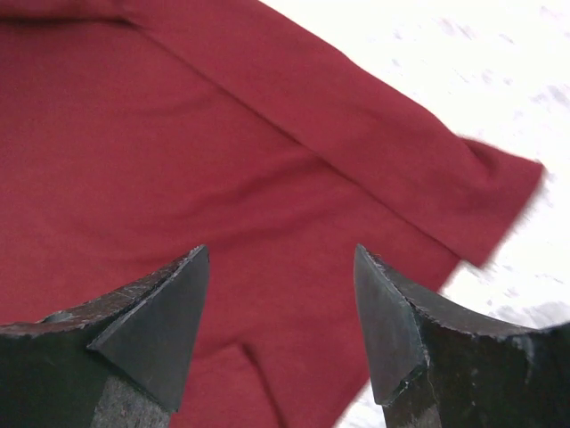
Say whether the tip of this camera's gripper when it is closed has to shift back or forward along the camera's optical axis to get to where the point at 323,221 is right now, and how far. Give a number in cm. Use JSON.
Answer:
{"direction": "forward", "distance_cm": 12.8}

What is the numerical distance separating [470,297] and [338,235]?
10.8cm

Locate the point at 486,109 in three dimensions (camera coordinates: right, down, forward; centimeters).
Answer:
(15.0, -7.9, 26.8)

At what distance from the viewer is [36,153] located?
323 millimetres

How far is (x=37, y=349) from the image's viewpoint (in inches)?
2.02

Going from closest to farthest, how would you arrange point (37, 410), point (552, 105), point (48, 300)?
1. point (37, 410)
2. point (552, 105)
3. point (48, 300)

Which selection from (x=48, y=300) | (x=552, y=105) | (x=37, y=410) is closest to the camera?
(x=37, y=410)

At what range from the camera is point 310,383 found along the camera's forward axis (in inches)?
10.59

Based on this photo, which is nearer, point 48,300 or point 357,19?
point 357,19

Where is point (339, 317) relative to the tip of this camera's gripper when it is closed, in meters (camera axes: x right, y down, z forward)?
(0.042, 0.063, 0.121)

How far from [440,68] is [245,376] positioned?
0.943 ft

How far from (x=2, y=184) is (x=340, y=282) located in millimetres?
326

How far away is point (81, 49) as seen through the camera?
322 millimetres

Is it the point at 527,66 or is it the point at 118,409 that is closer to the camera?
the point at 118,409

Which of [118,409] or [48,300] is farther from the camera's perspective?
[48,300]

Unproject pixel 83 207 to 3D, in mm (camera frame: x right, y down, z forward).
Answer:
(-187, -4, 312)

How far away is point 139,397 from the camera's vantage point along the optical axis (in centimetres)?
8.4

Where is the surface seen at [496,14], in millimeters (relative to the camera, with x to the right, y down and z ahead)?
(160, -155, 272)

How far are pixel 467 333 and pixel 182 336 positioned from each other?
88 millimetres

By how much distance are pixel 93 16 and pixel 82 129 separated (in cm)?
10.5

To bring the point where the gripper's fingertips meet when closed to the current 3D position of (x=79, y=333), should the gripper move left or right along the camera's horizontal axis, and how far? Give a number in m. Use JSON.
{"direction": "left", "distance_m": 0.033}

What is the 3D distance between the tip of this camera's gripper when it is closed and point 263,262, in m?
0.137

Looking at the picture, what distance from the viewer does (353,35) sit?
0.945 ft

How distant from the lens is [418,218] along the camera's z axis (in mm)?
264

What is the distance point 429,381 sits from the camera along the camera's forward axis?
0.067 m

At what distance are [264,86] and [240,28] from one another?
5.5 cm

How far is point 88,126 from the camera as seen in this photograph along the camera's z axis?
316 millimetres
